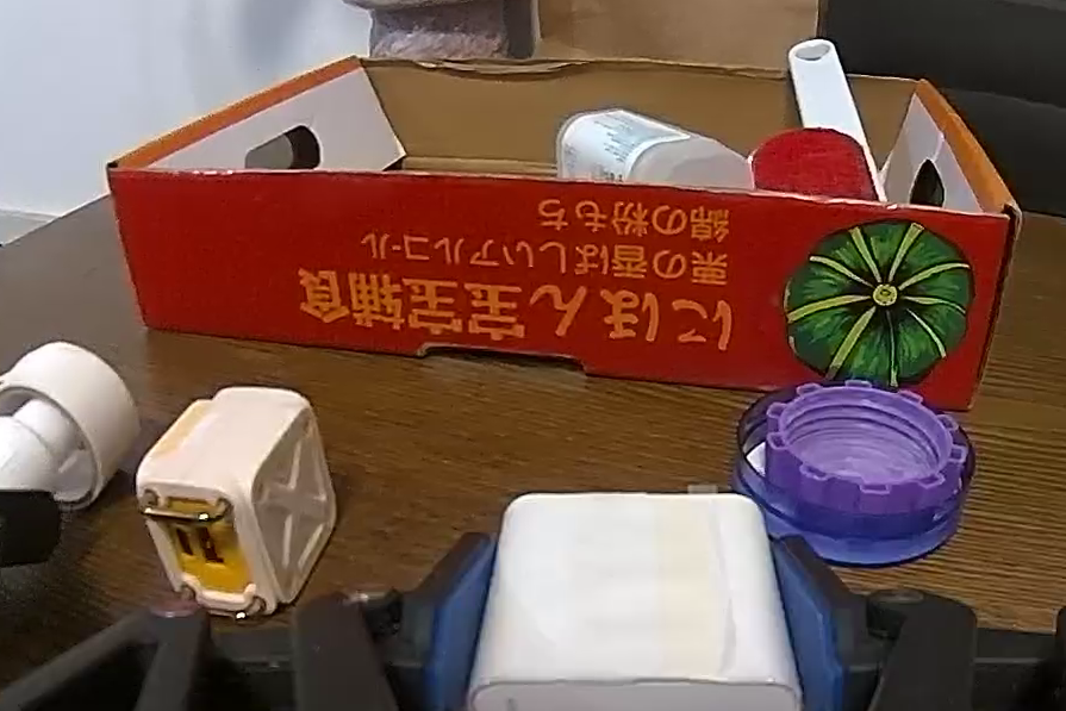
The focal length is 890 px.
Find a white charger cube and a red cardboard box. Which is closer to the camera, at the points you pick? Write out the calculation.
White charger cube: pixel (635, 663), depth ≈ 10.1 cm
Red cardboard box: pixel (391, 207), depth ≈ 28.0 cm
Depths: 10.1 < 28.0
Answer: white charger cube
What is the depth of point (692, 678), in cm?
10.0
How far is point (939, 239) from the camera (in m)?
0.25
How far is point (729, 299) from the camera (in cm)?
27.6
